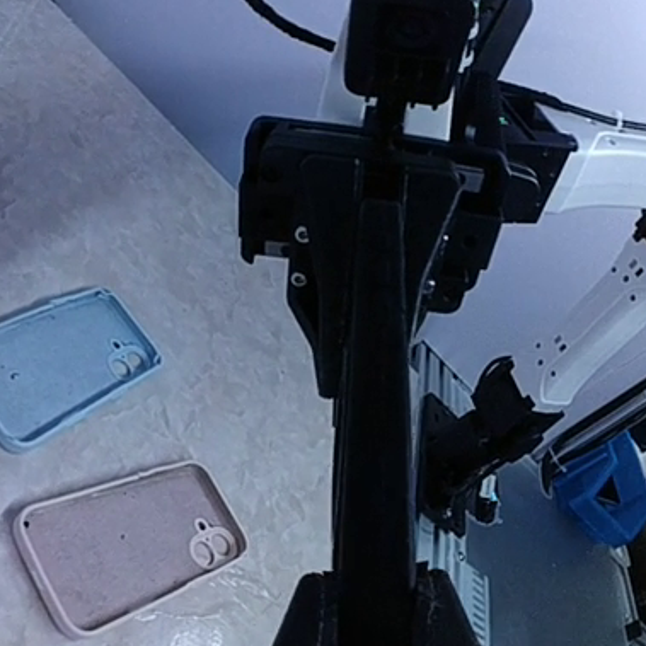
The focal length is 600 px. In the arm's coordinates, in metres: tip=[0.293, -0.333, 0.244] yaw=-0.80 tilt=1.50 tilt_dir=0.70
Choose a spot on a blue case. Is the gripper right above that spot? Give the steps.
Blue case: at (45, 365)
Where the gripper would land: below the picture
Offset right in the picture ≈ -0.052 m
Offset up in the picture ≈ 0.215 m
Picture right, in the arm's axes = (cos(yaw), sin(yaw)) = (cos(-0.80), sin(-0.80)) = (0.697, -0.717)
Picture up, in the arm's axes = (-sin(yaw), cos(yaw)) = (0.717, 0.697)
Move = offset right × picture right + offset up × picture up = -0.052 × (0.697, -0.717) + 0.215 × (0.717, 0.697) = (0.118, 0.187) m
New position = tip + move = (0.293, -0.333) + (0.118, 0.187) = (0.411, -0.146) m
Length of the move = √(0.118² + 0.187²) = 0.221 m
Lined up (within 0.02 m)? 0.221 ≥ 0.02, so no
